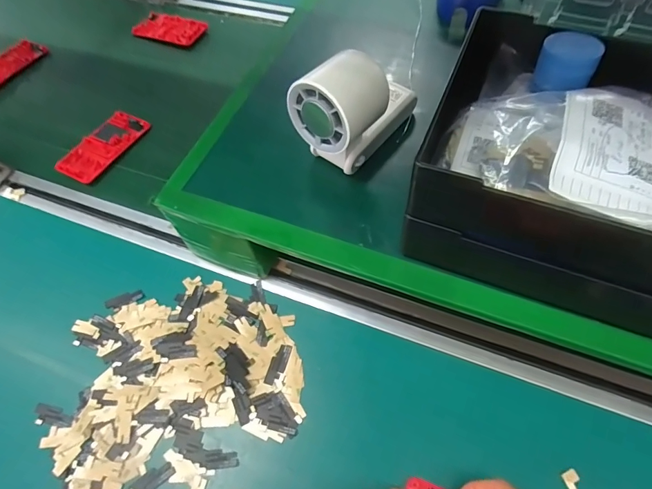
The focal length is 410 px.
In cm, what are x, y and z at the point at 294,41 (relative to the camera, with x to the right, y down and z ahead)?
(-3.6, -23.3, 46.6)

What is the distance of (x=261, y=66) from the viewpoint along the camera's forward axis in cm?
44.2

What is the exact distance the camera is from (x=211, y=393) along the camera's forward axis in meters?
0.377

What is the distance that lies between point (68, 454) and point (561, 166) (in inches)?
17.97

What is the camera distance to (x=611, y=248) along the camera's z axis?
1.278 ft

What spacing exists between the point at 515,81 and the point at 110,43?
25.76 inches

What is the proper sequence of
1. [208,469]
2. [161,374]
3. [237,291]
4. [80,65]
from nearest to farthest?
[208,469]
[161,374]
[237,291]
[80,65]

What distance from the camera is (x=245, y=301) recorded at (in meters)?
0.425

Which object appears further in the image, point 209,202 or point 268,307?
point 268,307

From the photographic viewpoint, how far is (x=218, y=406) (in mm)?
378

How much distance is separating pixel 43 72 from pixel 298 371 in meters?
0.629

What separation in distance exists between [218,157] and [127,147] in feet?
0.751

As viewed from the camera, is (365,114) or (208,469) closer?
(365,114)

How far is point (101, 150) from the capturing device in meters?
0.532

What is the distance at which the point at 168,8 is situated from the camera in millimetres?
724

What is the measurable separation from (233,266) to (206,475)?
0.197m

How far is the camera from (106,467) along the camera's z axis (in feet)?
1.167

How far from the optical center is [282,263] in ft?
1.471

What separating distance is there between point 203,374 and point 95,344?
0.125 metres

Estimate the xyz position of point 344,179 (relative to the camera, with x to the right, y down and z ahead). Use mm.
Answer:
(17, -59, 374)

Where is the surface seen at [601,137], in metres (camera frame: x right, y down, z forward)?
(0.169, -0.065, 0.248)

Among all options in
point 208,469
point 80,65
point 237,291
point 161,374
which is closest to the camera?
point 208,469
